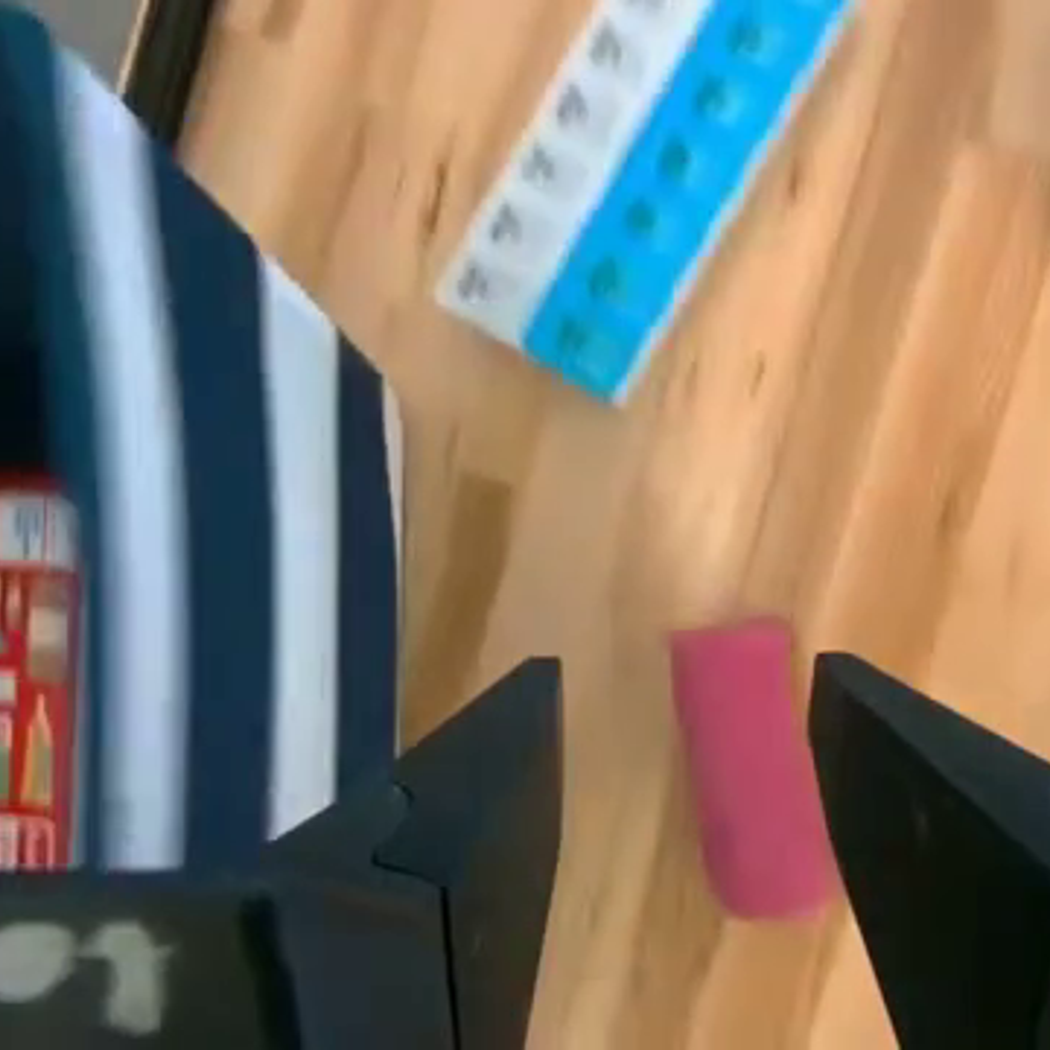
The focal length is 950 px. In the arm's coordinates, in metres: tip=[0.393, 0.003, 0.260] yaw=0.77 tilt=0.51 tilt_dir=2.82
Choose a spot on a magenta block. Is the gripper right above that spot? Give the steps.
Magenta block: at (748, 765)
Spot straight below the gripper: (813, 651)
Gap right in the image ≈ -0.022 m
Gap up in the image ≈ -0.040 m
Image right, in the arm's axes = (cos(yaw), sin(yaw)) = (cos(0.77), sin(0.77)) = (0.718, 0.696)
Image up, in the arm's axes = (-sin(yaw), cos(yaw)) = (-0.696, 0.718)
Move = gap right * image right + gap up * image up = -0.022 * (0.718, 0.696) + (-0.040) * (-0.696, 0.718) = (0.012, -0.044) m
New position = tip + move = (0.393, 0.003) + (0.012, -0.044) = (0.405, -0.041) m
Length of the move = sqrt(0.012^2 + (-0.044)^2) = 0.046 m
Lined up (within 0.02 m)? 0.046 >= 0.02, so no
